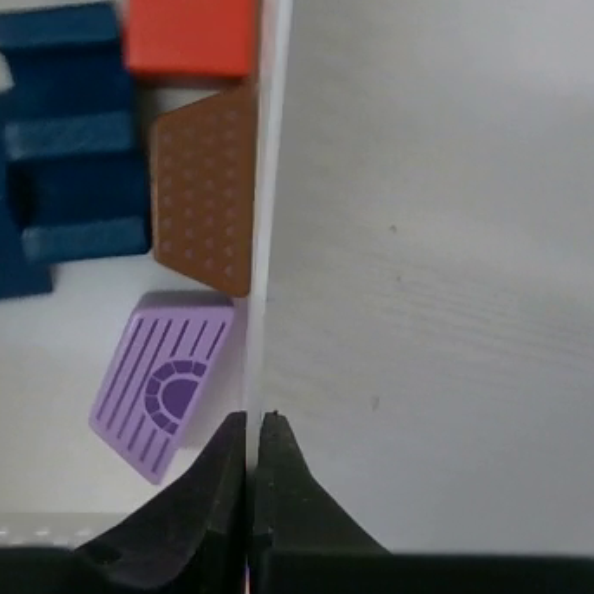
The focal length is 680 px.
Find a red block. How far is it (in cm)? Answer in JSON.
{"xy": [189, 4], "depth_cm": 15.1}
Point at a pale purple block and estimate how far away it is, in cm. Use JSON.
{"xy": [168, 385], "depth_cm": 19.1}
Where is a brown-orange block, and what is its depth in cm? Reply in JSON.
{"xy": [206, 182], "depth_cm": 16.3}
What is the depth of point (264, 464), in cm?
10.9
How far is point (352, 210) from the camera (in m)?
0.199
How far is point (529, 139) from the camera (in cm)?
20.0
